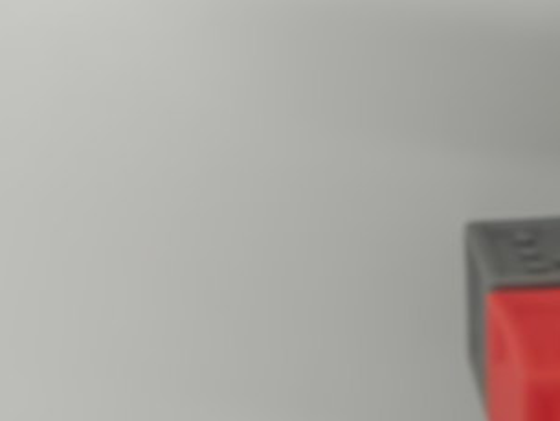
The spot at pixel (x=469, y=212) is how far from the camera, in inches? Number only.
13
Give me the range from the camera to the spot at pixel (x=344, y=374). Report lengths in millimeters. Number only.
347
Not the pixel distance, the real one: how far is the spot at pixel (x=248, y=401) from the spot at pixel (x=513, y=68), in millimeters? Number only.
156
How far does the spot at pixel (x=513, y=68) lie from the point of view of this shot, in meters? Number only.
0.31
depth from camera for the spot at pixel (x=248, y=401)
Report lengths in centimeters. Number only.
35
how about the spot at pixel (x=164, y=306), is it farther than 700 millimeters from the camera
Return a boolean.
False
